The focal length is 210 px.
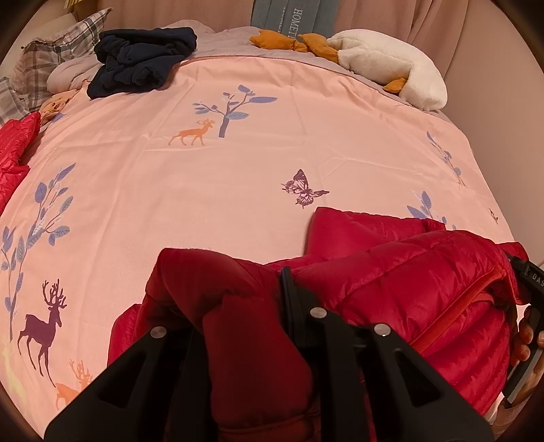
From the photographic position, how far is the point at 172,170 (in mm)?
233

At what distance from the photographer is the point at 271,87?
0.432 metres

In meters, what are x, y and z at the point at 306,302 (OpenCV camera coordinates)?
(0.017, 0.037, 0.089)

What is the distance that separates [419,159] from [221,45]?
699 mm

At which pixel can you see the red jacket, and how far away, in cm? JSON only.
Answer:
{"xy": [401, 272], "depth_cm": 11.1}

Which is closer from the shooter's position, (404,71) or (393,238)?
(393,238)

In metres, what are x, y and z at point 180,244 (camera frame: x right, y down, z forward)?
(-0.083, 0.022, 0.183)

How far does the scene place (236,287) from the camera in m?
0.080

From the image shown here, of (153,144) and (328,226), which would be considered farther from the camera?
(153,144)

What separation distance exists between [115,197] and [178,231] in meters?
0.101

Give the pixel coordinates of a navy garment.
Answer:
(143, 55)

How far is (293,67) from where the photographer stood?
40.9 cm

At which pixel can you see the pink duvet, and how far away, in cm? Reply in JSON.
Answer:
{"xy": [238, 169], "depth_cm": 25.0}

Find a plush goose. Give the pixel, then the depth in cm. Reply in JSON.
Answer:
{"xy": [391, 72], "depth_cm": 47.3}

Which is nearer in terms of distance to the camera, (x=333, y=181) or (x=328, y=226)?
(x=328, y=226)

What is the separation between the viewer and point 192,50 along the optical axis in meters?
0.399

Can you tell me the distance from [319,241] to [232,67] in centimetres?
47.1

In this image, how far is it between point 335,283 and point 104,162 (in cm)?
32.4

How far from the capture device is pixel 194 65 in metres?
0.391

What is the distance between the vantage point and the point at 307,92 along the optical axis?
442 mm

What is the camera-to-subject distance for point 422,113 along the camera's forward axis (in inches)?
18.77
